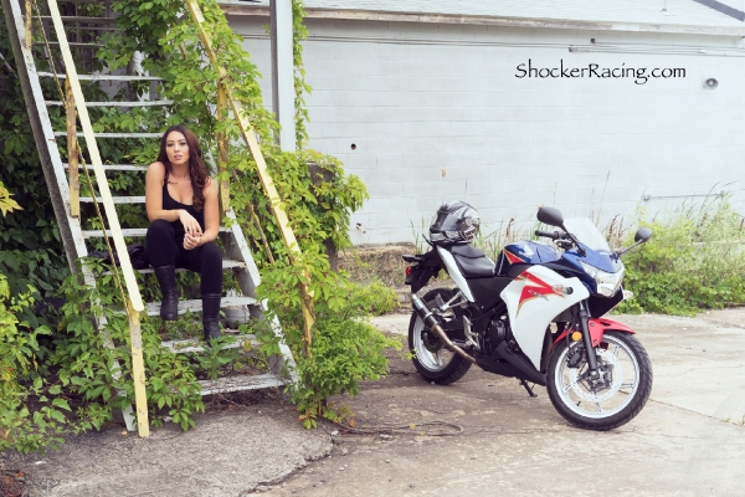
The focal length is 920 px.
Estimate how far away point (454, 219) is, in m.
6.051
